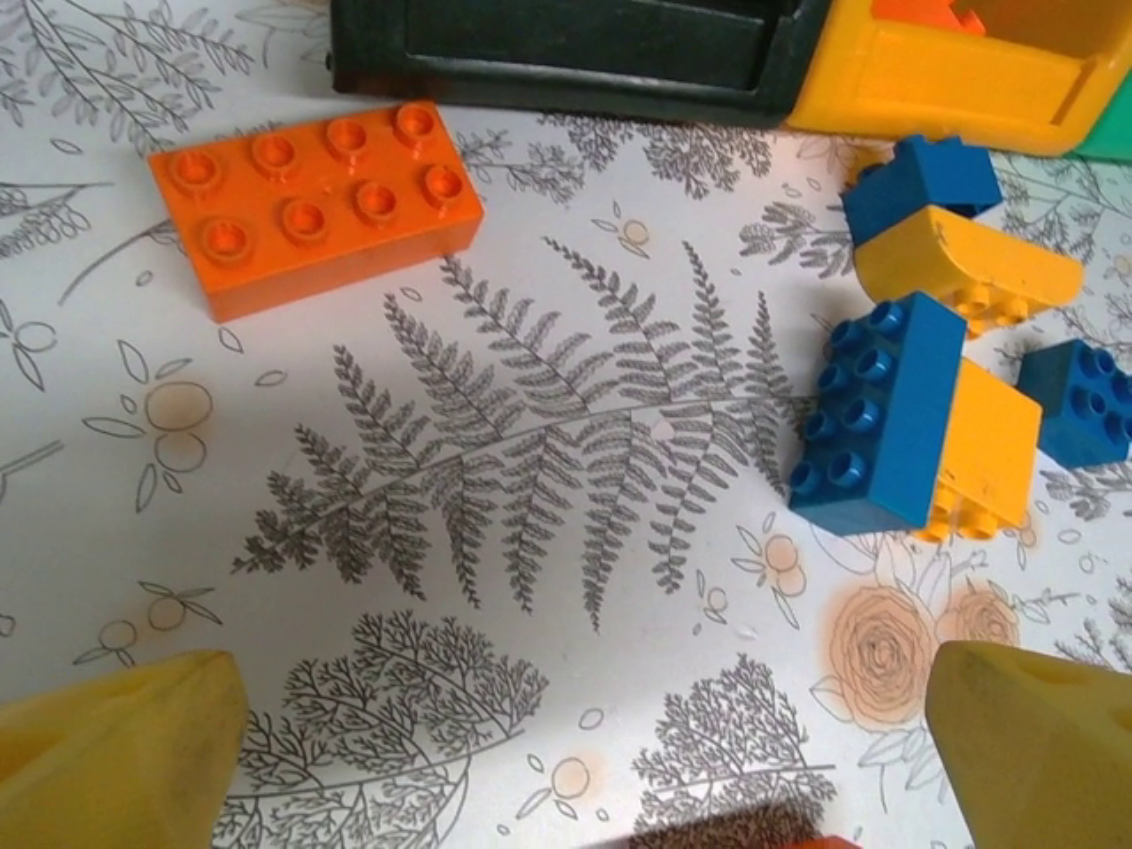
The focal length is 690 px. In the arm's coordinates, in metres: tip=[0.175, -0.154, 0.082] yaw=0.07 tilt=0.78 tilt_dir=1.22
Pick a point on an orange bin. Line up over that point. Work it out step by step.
Orange bin: pixel (1028, 87)
Spot straight below the gripper: (468, 647)
Gap right in the picture ≈ 0.162 m
Gap up in the picture ≈ 0.162 m
Picture right, in the arm's axes = (cos(yaw), sin(yaw)) = (cos(0.07), sin(0.07)) = (0.998, 0.070)
Picture up, in the arm's axes = (-sin(yaw), cos(yaw)) = (-0.070, 0.998)
Move = gap right · picture right + gap up · picture up = 0.162 · (0.998, 0.070) + 0.162 · (-0.070, 0.998) = (0.150, 0.173) m
Goal = tip + move = (0.175, -0.154) + (0.150, 0.173) = (0.325, 0.019) m
Distance to move = √(0.150² + 0.173²) = 0.229 m
Already lined up (within 0.02 m)? 0.229 ≥ 0.02, so no
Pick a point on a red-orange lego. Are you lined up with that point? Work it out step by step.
Red-orange lego: pixel (292, 213)
Spot straight below the gripper: (468, 647)
Gap right in the picture ≈ -0.045 m
Gap up in the picture ≈ 0.089 m
Picture right, in the arm's axes = (cos(yaw), sin(yaw)) = (cos(0.07), sin(0.07)) = (0.998, 0.070)
Picture up, in the arm's axes = (-sin(yaw), cos(yaw)) = (-0.070, 0.998)
Move = gap right · picture right + gap up · picture up = -0.045 · (0.998, 0.070) + 0.089 · (-0.070, 0.998) = (-0.051, 0.086) m
Goal = tip + move = (0.175, -0.154) + (-0.051, 0.086) = (0.124, -0.068) m
Distance to move = √((-0.051)² + 0.086²) = 0.100 m
Lined up (within 0.02 m)? 0.100 ≥ 0.02, so no
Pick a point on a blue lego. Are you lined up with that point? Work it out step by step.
Blue lego: pixel (862, 478)
Spot straight below the gripper: (468, 647)
Gap right in the picture ≈ 0.092 m
Gap up in the picture ≈ 0.039 m
Picture right, in the arm's axes = (cos(yaw), sin(yaw)) = (cos(0.07), sin(0.07)) = (0.998, 0.070)
Picture up, in the arm's axes = (-sin(yaw), cos(yaw)) = (-0.070, 0.998)
Move = gap right · picture right + gap up · picture up = 0.092 · (0.998, 0.070) + 0.039 · (-0.070, 0.998) = (0.089, 0.045) m
Goal = tip + move = (0.175, -0.154) + (0.089, 0.045) = (0.264, -0.109) m
Distance to move = √(0.089² + 0.045²) = 0.100 m
Lined up (within 0.02 m)? 0.100 ≥ 0.02, so no
